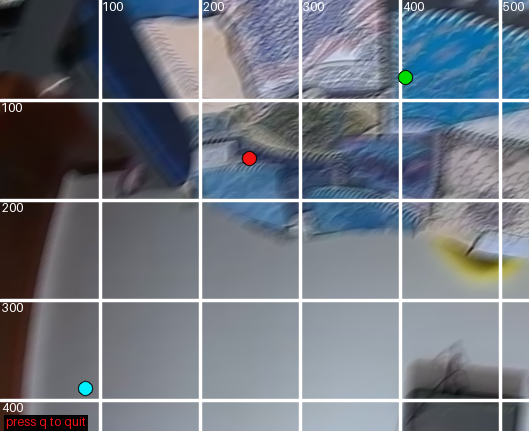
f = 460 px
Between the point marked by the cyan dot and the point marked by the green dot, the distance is 2.04 m.
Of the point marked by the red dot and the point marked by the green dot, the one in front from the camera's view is the point marked by the green dot.
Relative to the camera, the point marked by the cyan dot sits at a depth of 2.00 m.
